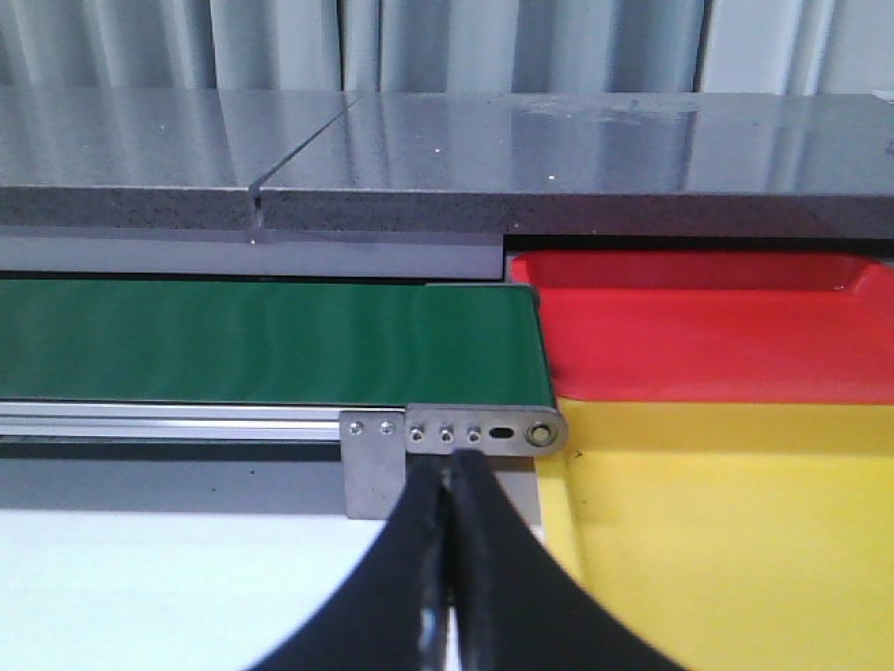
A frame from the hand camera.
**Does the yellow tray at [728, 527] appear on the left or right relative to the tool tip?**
right

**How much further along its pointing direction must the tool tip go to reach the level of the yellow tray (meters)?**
approx. 0.20 metres

